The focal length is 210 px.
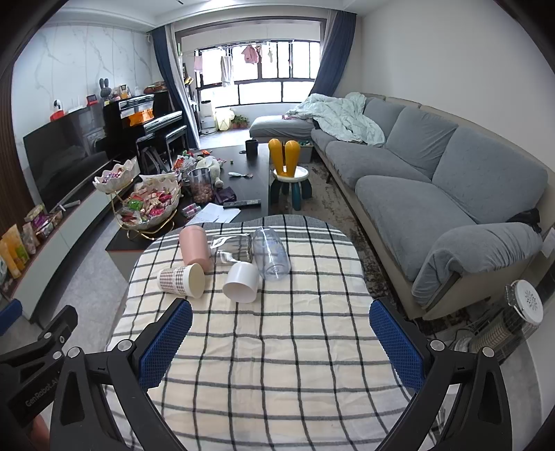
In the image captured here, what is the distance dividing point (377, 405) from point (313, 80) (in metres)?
5.174

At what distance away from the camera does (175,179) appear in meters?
0.820

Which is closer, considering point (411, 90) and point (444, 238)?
point (444, 238)

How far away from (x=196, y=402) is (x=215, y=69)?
4.945 meters

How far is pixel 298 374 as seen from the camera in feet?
1.002

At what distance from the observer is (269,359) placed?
0.329m

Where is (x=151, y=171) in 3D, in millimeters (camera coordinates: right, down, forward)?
(-1518, -783, 2086)

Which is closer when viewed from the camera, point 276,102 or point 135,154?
point 135,154

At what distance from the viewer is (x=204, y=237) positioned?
49.8cm

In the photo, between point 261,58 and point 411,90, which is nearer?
point 411,90

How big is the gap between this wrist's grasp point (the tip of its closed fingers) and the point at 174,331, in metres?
0.068

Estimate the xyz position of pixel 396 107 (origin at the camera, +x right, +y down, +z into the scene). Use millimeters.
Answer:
(1139, -1289, 1591)

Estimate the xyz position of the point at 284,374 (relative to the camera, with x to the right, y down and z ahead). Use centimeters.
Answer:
(0.7, 22.9, 30.7)

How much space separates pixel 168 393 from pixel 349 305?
392 millimetres

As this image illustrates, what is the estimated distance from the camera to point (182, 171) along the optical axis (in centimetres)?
105.4

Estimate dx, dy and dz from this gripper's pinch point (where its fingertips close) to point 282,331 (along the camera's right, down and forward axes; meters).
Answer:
(0.003, 0.138, 0.244)

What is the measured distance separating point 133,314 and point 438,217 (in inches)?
45.12

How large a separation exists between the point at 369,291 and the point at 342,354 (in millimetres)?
742

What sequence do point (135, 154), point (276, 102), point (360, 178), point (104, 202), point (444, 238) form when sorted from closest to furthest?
point (444, 238), point (360, 178), point (104, 202), point (135, 154), point (276, 102)

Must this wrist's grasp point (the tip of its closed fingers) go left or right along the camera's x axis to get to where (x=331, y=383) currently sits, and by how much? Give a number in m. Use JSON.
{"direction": "right", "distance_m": 0.083}

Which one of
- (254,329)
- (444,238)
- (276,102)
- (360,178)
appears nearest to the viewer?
(254,329)

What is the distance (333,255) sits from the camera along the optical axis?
519 millimetres

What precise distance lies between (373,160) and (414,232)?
30.86 inches

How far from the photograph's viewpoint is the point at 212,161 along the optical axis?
1.042 m

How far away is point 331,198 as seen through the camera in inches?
67.29

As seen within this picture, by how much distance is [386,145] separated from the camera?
163.8cm

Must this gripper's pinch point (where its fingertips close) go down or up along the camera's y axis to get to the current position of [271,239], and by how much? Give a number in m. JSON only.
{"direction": "up", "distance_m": 0.034}
